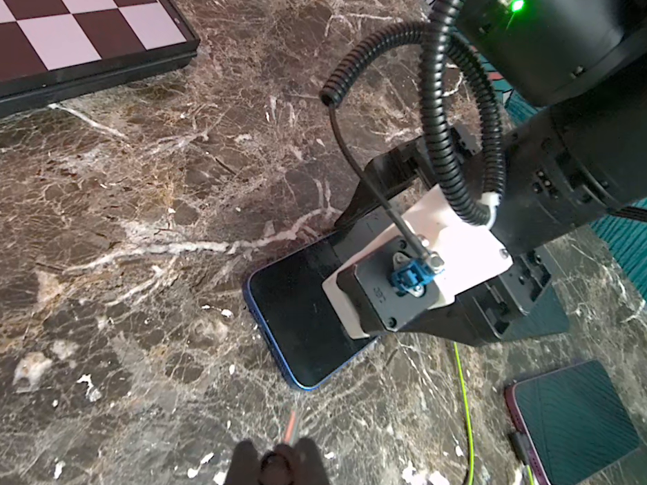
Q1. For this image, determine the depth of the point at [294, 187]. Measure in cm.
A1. 33.7 cm

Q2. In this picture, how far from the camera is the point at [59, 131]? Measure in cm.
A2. 24.3 cm

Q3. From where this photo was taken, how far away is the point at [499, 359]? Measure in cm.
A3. 39.7 cm

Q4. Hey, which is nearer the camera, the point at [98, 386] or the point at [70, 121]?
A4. The point at [98, 386]

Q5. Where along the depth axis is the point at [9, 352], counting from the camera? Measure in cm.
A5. 19.2 cm

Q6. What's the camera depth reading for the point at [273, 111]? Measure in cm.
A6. 35.8 cm

